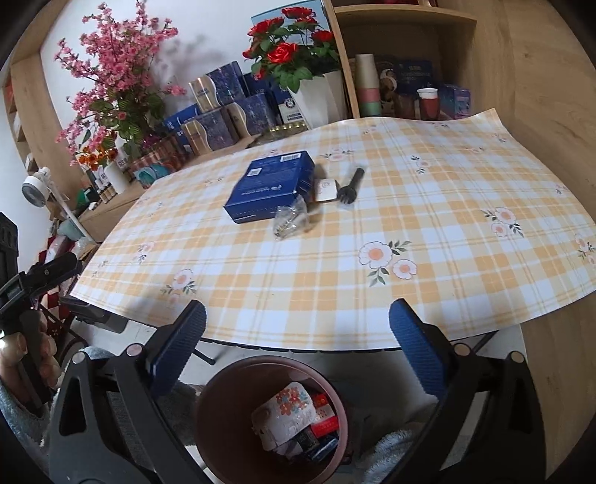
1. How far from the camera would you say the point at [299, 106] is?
roughly 60.0 centimetres
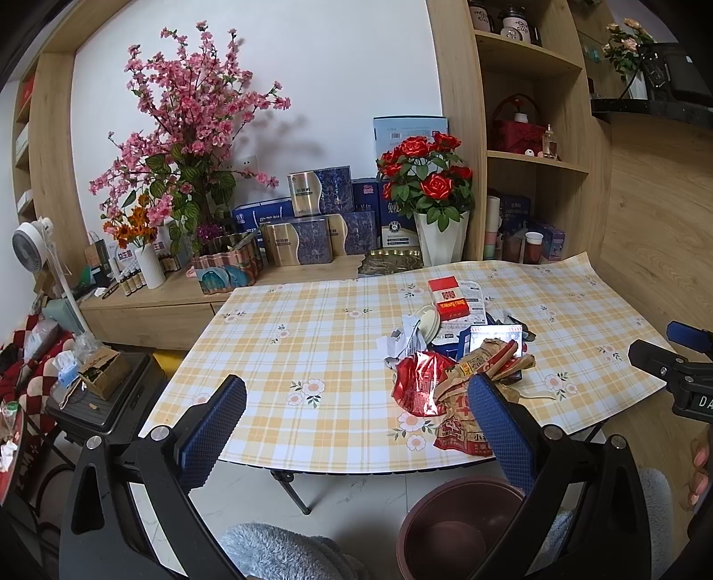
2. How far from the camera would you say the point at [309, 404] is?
roughly 41.1 centimetres
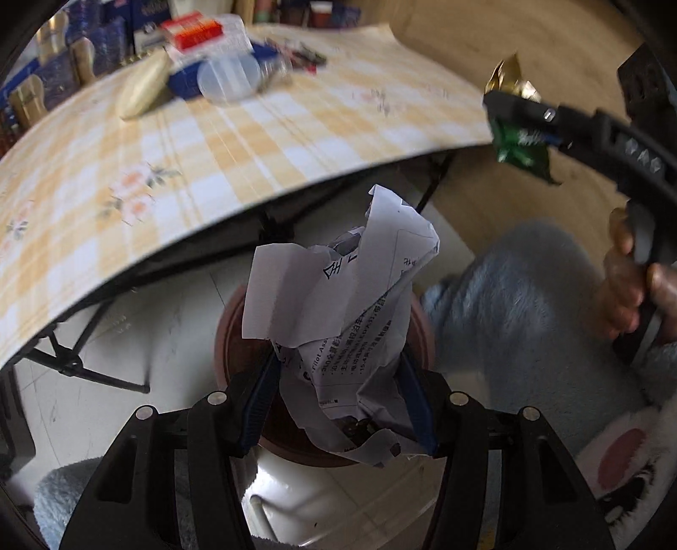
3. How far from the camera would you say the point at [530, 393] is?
roughly 16.4 centimetres
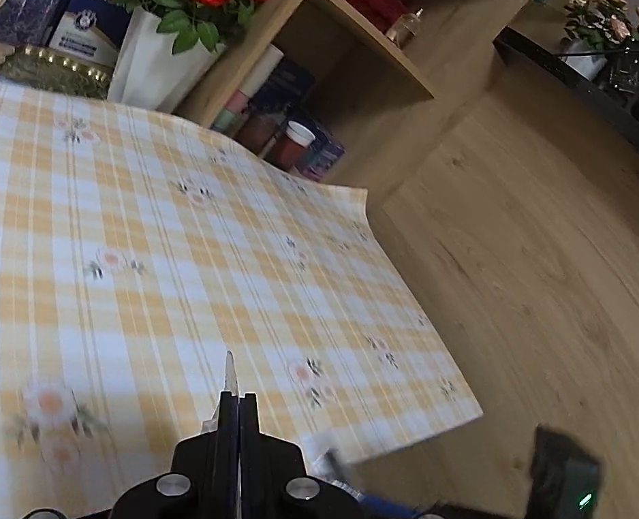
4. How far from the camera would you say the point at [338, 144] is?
roughly 102.3 centimetres
